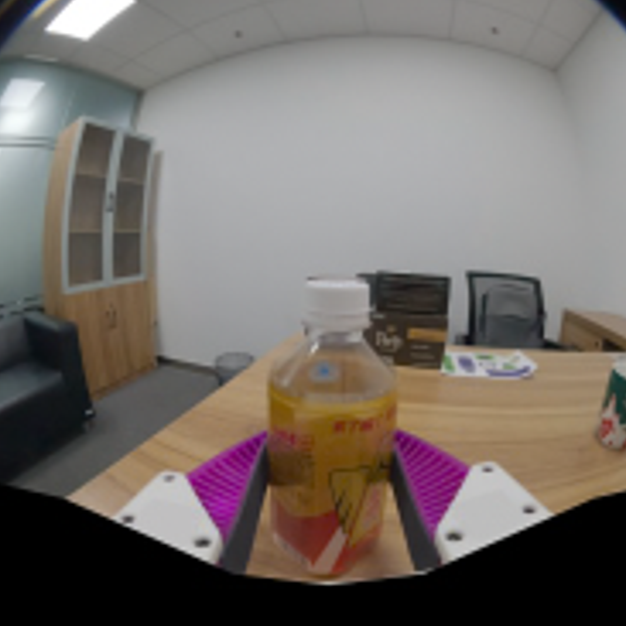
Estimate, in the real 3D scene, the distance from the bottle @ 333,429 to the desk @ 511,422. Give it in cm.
33 centimeters
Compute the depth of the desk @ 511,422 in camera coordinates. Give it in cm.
30 centimeters
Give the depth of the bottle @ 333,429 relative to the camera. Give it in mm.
108 millimeters
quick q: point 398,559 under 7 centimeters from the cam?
No
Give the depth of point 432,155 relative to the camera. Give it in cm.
144 centimeters
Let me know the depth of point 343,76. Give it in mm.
1459 millimeters
